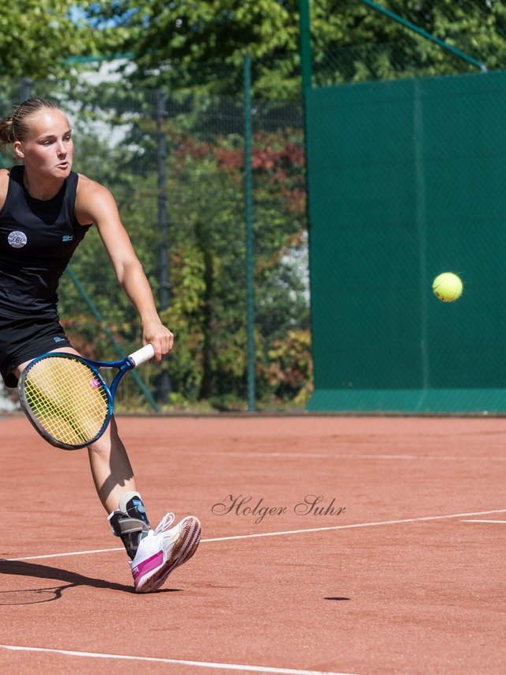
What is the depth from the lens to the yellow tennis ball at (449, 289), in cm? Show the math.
Edge pixels: (431, 286), (463, 286)
Actual size across the view ≈ 22.9 cm
Size in pixels = 463 - 431 = 32 px
Focal length ≈ 1530 px
Depth = focal length * actual size / size in pixels = 1530 * 22.9 / 32 = 1094.9 cm
